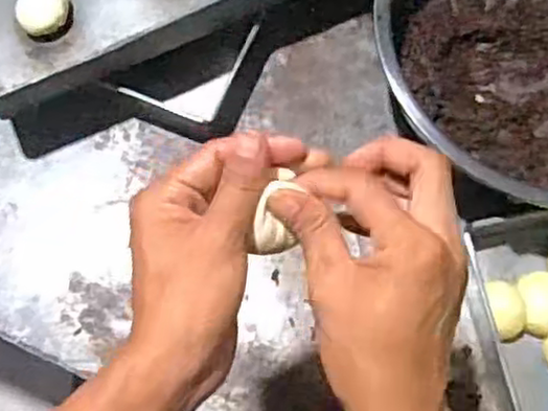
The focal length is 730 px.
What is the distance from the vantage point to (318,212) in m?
0.387

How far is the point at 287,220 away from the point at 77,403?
0.444 ft

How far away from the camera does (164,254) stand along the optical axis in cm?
36.5

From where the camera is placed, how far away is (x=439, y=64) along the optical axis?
0.768 meters

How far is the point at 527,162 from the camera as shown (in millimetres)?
760

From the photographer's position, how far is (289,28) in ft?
2.548

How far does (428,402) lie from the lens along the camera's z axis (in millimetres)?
361

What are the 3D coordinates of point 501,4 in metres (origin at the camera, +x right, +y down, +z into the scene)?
(0.251, -0.225, 0.799)

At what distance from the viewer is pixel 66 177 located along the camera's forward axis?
2.435ft

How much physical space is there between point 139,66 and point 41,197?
16.9cm

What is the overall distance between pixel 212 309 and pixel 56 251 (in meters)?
0.412

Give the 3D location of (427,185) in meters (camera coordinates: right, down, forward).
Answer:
(0.080, -0.012, 0.387)

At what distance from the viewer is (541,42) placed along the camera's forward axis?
0.803 meters

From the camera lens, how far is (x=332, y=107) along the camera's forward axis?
0.794 m

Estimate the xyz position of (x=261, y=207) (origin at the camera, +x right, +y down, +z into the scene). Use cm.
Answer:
(-0.7, 0.0, 38.8)

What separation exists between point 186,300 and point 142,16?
449 mm
